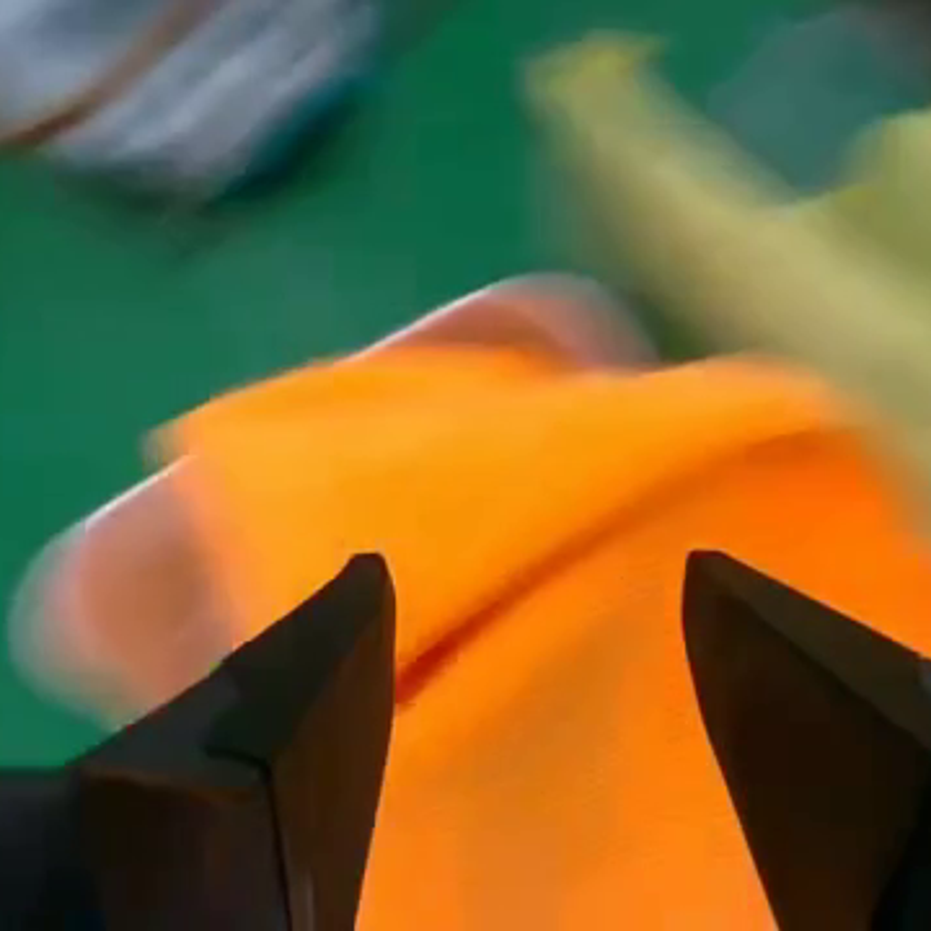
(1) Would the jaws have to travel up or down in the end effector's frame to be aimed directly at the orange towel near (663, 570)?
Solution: down
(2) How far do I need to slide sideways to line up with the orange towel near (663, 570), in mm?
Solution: 29 mm right
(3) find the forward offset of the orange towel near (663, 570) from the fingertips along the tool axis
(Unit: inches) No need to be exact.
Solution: 2 in
